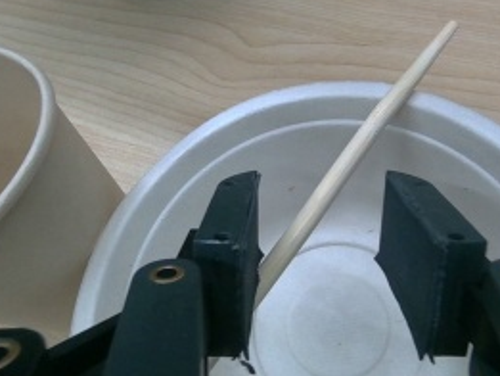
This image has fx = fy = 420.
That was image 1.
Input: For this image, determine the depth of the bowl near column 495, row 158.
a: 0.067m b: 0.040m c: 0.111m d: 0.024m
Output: c
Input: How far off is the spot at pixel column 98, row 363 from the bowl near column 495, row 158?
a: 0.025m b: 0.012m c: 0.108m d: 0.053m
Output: c
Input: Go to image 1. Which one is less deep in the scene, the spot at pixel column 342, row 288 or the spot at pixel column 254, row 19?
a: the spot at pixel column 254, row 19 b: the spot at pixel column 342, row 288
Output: b
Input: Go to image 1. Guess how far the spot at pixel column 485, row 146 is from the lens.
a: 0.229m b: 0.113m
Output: b
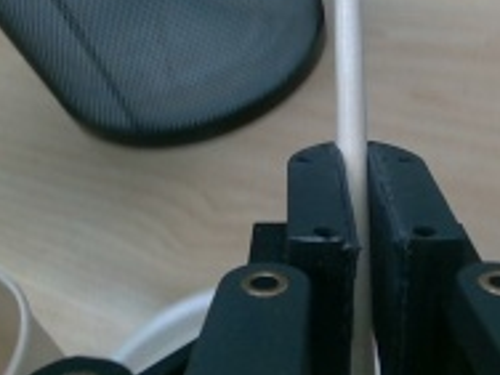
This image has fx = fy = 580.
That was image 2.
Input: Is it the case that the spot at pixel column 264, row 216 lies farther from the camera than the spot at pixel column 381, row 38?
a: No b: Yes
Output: a
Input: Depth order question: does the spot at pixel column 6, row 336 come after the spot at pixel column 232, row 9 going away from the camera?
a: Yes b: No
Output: b
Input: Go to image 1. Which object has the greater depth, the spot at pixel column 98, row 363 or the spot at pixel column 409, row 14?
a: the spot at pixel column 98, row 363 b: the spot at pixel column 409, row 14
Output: b
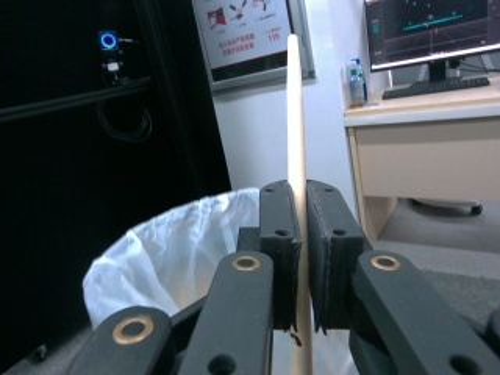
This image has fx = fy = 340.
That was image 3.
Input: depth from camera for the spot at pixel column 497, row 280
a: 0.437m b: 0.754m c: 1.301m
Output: c
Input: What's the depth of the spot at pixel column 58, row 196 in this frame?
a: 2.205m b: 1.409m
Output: b
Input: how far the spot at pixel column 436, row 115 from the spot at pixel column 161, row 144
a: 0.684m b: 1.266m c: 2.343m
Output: b
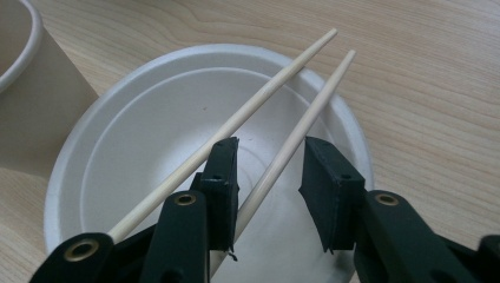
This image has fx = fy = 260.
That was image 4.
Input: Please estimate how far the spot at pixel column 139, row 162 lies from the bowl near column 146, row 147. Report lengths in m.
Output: 0.009m
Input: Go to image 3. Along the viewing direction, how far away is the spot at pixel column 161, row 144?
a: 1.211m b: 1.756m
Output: b
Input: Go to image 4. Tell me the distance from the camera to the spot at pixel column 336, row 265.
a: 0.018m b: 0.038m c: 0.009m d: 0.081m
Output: d
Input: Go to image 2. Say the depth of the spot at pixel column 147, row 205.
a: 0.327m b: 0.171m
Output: a
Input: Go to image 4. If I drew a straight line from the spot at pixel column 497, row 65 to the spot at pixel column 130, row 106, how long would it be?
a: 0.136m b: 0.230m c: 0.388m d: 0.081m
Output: b
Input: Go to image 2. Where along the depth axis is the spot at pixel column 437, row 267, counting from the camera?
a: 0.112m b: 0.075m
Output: b
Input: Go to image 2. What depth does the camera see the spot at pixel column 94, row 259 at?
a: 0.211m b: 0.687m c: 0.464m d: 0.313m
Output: d
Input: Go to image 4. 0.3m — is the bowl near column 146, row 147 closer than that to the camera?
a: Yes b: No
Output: a
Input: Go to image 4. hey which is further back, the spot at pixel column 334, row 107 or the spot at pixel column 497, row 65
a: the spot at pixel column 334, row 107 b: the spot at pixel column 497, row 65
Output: b
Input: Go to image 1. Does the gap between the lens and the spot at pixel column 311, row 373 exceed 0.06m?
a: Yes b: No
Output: a
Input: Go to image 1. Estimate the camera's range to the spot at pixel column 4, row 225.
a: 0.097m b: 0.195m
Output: a
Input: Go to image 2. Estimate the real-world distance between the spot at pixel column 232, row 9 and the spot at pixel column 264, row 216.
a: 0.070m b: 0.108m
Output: b
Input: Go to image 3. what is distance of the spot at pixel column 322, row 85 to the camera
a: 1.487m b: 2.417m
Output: a
